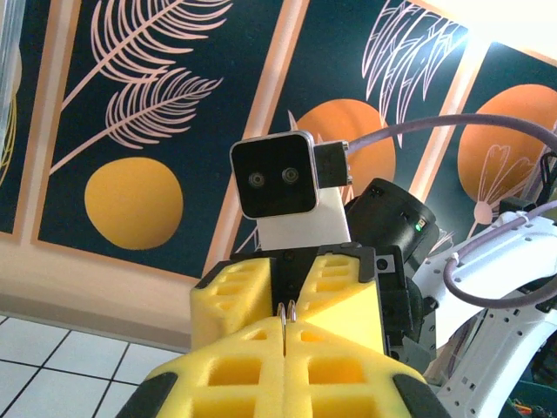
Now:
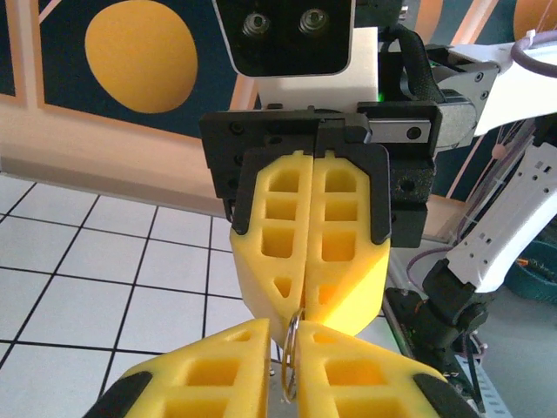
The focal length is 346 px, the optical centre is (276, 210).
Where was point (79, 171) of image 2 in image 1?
[56, 305]
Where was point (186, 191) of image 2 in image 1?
[162, 326]
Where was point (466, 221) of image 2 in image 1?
[452, 359]
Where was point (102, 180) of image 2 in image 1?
[77, 314]
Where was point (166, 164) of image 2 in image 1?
[145, 298]
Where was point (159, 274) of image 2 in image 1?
out of view
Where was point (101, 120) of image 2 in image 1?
[87, 255]
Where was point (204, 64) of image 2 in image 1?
[189, 208]
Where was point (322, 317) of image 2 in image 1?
moved
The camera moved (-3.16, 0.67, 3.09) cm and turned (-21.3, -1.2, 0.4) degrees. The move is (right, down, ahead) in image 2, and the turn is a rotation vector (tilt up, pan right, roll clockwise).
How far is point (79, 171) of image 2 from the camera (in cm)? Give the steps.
In image 1: (56, 305)
Lens distortion: small
Corrected for the turn = (56, 305) rotated by (21.3, 1.2, -0.4) degrees = (73, 175)
Parallax in x = 73 - 79 = -6 px, too small to triangulate
Estimated depth ≈ 66.2 cm
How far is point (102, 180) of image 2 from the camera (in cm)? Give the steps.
In image 1: (77, 314)
Lens distortion: small
Corrected for the turn = (77, 314) rotated by (21.3, 1.2, -0.4) degrees = (94, 183)
Parallax in x = 94 - 102 = -8 px, too small to triangulate
Estimated depth ≈ 67.7 cm
